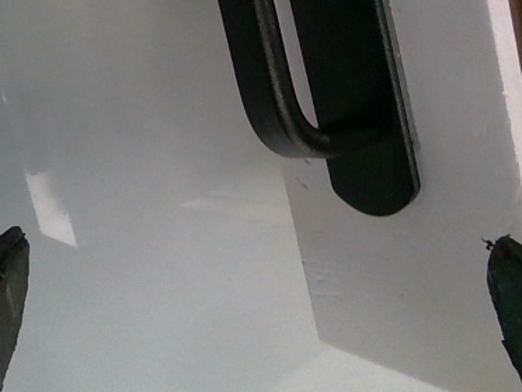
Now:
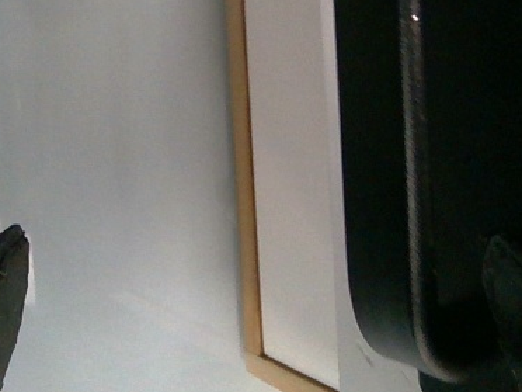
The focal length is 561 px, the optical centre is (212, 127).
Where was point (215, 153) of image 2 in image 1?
hidden
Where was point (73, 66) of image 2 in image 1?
[153, 20]
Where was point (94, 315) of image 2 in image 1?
[196, 200]
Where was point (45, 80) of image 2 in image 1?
[136, 32]
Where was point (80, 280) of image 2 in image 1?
[182, 175]
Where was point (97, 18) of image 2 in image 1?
out of view
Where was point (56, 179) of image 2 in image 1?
[155, 102]
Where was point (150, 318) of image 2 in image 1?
[235, 201]
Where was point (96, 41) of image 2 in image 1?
out of view
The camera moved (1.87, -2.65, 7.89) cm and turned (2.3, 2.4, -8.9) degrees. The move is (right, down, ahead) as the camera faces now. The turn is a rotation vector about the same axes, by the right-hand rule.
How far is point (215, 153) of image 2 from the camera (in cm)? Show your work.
Same point in image 1: hidden, so can't triangulate
Depth ≈ 25.9 cm
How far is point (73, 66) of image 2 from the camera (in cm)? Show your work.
Same point in image 1: (153, 20)
Lens distortion: small
Without the rotation = (153, 20) rotated by (-2.3, -2.4, 8.9) degrees = (145, 33)
Parallax in x = 145 − 73 = 72 px
Pixels from centre = 145 − 212 = -67 px
Depth = (focal length × move right − pixels from centre × move ahead) ÷ parallax = (561 × 1.87 − (-67) × 7.89) ÷ 72 = (1049.07 − (-528.63)) ÷ 72 = 1577.7 ÷ 72 = 21.9 cm
